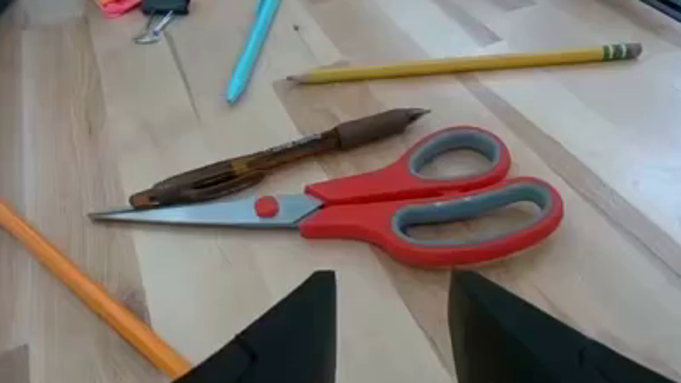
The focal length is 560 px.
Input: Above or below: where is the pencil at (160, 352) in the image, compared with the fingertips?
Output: Below.
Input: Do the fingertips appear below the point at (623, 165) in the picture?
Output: Yes.
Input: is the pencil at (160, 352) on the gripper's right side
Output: No.
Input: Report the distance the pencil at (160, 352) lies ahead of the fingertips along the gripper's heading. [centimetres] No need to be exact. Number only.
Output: 7
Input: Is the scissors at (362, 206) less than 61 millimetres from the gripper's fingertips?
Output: No.
